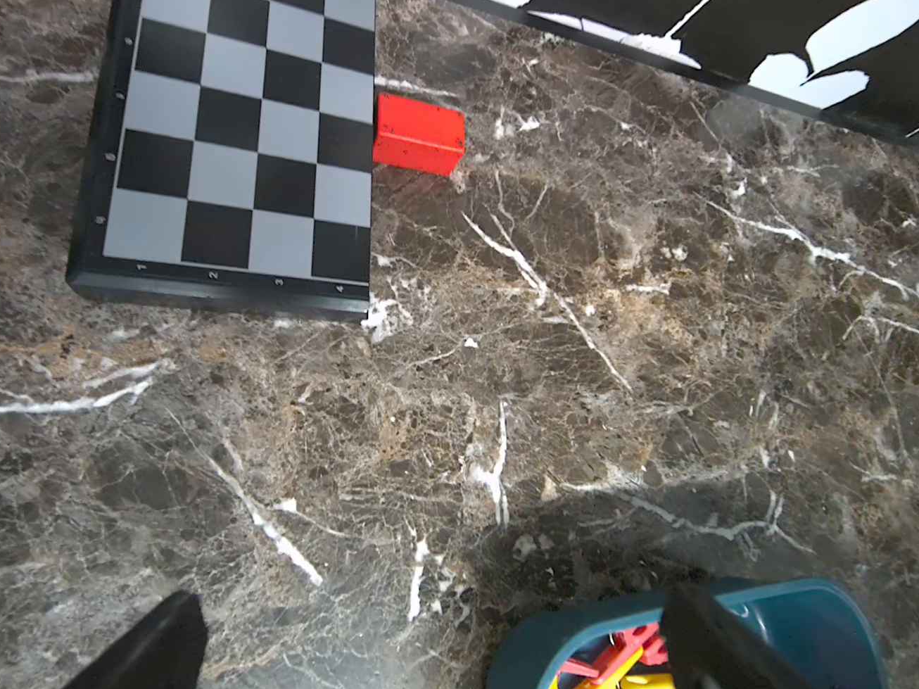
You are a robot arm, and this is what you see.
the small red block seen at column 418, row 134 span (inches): 2
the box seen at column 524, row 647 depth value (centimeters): 25
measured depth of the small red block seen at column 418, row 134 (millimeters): 296
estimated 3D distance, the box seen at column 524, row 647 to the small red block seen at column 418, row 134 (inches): 11
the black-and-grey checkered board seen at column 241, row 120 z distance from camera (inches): 10
